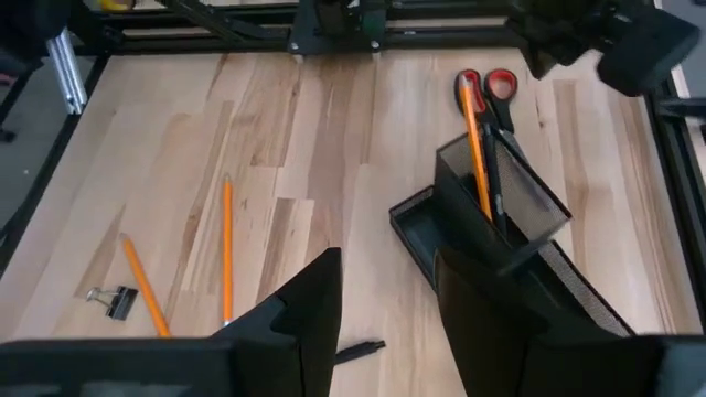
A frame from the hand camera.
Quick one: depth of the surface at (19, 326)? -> around 38.5 centimetres
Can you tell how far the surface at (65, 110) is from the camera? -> around 50.7 centimetres
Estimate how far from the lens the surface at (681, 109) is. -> around 35.9 centimetres
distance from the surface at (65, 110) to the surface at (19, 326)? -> around 29.7 centimetres
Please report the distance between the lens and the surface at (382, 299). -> around 35.1 centimetres
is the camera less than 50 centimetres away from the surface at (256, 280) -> yes
